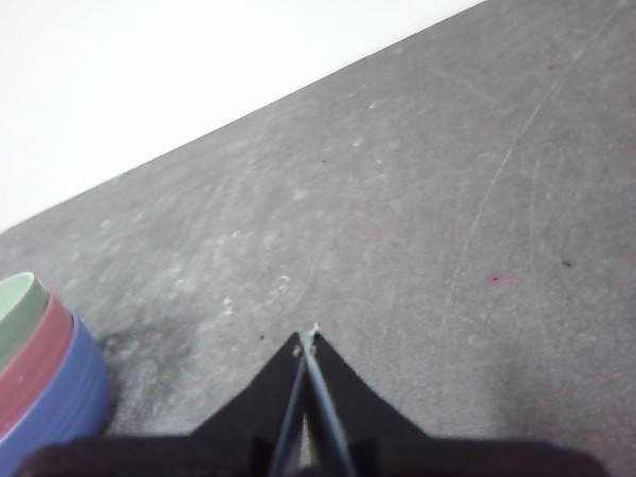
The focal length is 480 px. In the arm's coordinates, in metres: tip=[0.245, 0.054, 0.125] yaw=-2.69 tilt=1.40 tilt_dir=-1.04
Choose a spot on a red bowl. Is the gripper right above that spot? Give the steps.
Red bowl: pixel (17, 382)
Where the gripper would land: below the image
Error right in the image: about -0.194 m
Error up in the image: about 0.090 m
Image right, in the arm's axes = (cos(yaw), sin(yaw)) = (cos(-2.69), sin(-2.69)) = (-0.900, -0.436)
Image up, in the arm's axes = (-sin(yaw), cos(yaw)) = (0.436, -0.900)
Move = error right * image right + error up * image up = -0.194 * (-0.900, -0.436) + 0.090 * (0.436, -0.900) = (0.214, 0.004) m
Goal = tip + move = (0.245, 0.054) + (0.214, 0.004) = (0.459, 0.058) m
Distance to move = sqrt(0.214^2 + 0.004^2) = 0.214 m
Lined up (within 0.02 m)? 0.214 >= 0.02, so no
